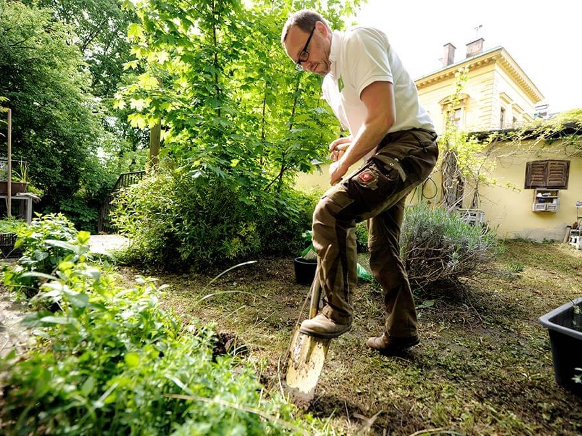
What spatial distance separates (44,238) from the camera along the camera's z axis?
5.49ft

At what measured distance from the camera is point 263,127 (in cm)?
372

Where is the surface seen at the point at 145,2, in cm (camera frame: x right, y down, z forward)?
(-149, -220, 286)

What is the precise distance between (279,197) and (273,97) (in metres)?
1.25

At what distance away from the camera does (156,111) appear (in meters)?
2.97

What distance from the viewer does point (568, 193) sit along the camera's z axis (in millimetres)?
6957

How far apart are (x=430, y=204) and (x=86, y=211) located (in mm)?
12253

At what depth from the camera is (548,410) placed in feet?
3.81

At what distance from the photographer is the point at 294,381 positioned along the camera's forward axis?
4.05ft

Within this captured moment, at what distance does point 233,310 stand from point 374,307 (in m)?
1.15

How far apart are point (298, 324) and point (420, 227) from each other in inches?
64.0

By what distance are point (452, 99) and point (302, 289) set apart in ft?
15.9

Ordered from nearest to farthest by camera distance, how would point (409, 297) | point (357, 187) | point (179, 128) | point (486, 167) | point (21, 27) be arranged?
point (357, 187) → point (409, 297) → point (179, 128) → point (486, 167) → point (21, 27)

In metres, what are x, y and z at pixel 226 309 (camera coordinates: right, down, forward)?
(-0.49, 0.70, 2.12)

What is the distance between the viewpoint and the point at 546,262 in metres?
4.36

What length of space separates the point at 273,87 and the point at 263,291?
2.40 m

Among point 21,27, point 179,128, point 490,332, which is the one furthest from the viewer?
point 21,27

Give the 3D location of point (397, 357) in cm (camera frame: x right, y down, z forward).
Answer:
(61, 80, 156)

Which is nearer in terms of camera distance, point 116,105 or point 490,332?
point 490,332

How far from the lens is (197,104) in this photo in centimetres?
301

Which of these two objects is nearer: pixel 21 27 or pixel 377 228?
pixel 377 228

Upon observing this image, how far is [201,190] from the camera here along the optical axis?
10.2ft

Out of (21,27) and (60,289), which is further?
(21,27)
